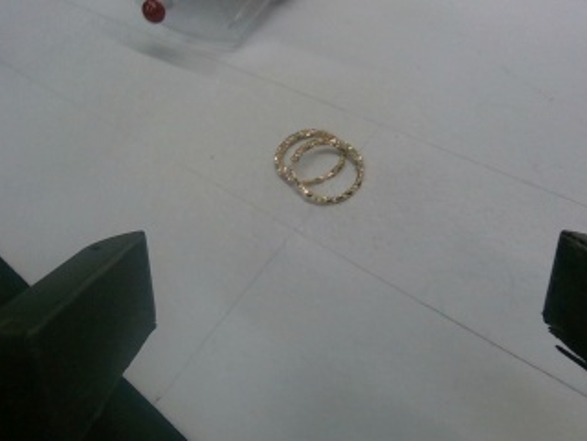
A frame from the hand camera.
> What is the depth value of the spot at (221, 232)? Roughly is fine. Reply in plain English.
The depth of the spot at (221, 232) is 23cm.
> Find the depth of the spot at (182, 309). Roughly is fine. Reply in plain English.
The estimated depth of the spot at (182, 309) from the camera is 21cm.
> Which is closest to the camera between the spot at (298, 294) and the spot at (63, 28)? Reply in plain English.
Of the spot at (298, 294) and the spot at (63, 28), the lower depth value goes to the spot at (298, 294).
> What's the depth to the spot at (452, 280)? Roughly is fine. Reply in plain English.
The camera sees the spot at (452, 280) at a depth of 19cm.
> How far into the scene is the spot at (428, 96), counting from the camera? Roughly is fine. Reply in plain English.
Seen from the camera, the spot at (428, 96) lies at a depth of 26cm.
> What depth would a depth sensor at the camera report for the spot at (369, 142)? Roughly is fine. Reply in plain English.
In this image, the depth of the spot at (369, 142) is roughly 25cm.
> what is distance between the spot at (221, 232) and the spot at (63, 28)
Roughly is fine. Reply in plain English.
The distance from the spot at (221, 232) to the spot at (63, 28) is 30cm.
